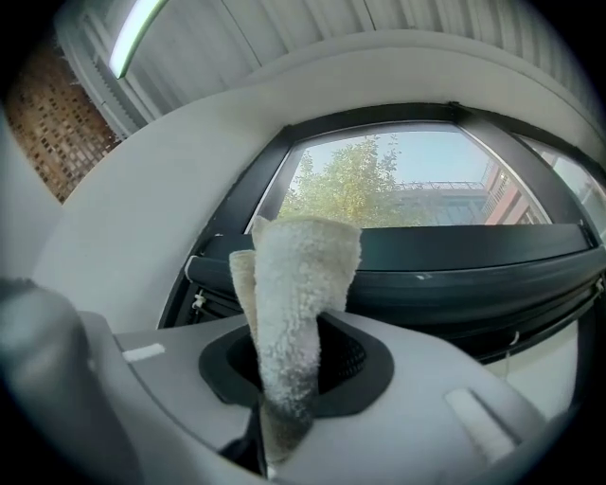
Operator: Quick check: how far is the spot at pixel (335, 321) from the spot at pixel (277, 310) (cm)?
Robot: 3.5
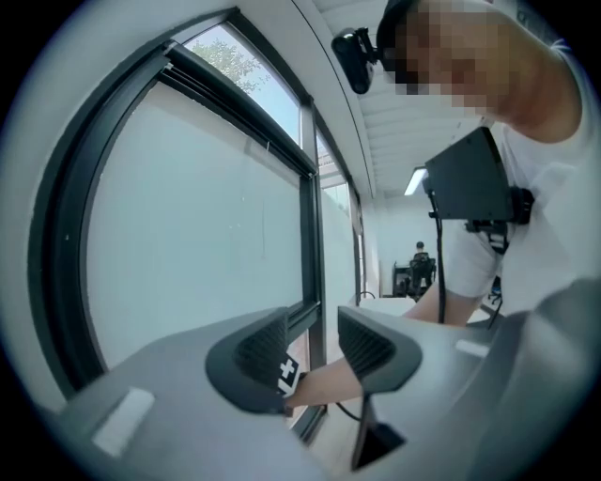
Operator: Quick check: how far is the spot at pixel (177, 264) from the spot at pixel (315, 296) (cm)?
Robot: 55.2
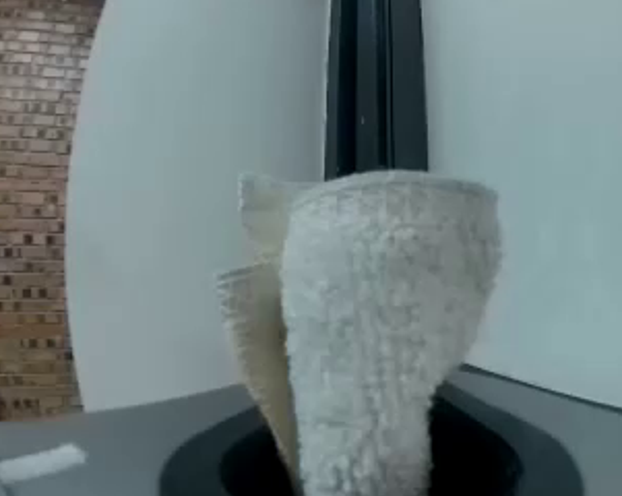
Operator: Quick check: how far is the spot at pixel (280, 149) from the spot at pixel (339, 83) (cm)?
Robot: 10.0
